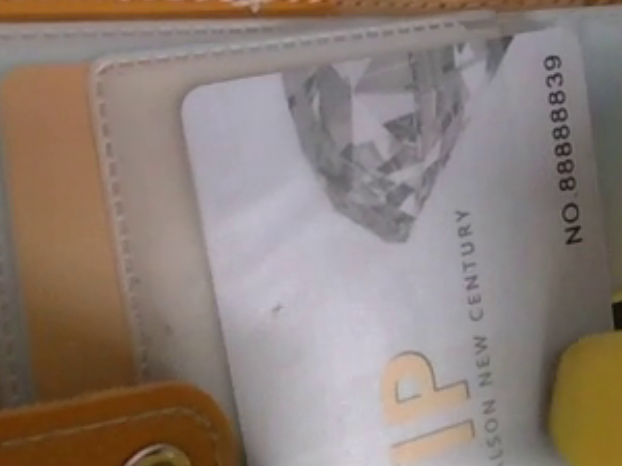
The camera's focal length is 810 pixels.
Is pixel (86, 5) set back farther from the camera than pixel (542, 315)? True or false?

False

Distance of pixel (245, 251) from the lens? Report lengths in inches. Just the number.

3.6

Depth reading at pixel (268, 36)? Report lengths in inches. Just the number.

3.7

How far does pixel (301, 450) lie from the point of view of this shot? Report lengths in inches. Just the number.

3.7

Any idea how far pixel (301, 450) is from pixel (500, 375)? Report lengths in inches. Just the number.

1.2

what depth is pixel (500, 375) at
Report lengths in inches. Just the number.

4.2

